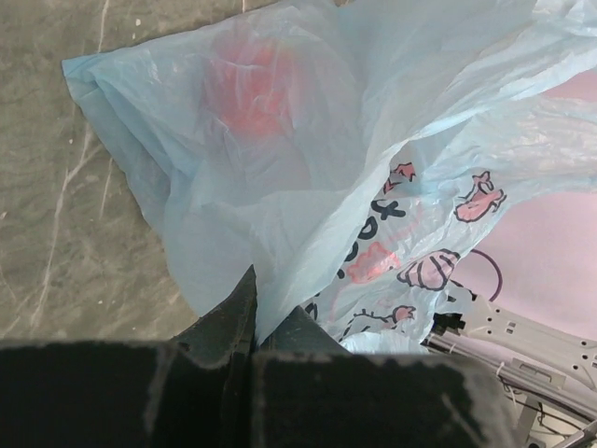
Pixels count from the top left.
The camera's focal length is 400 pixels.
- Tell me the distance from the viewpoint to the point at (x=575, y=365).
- roughly 54.5cm
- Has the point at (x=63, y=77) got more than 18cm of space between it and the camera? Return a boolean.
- true
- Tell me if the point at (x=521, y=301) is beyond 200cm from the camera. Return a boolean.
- false
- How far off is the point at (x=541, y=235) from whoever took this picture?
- roughly 82.4cm
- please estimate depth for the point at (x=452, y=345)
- roughly 92.7cm
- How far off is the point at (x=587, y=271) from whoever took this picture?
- roughly 78.8cm
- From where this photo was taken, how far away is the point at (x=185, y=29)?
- roughly 30.7cm
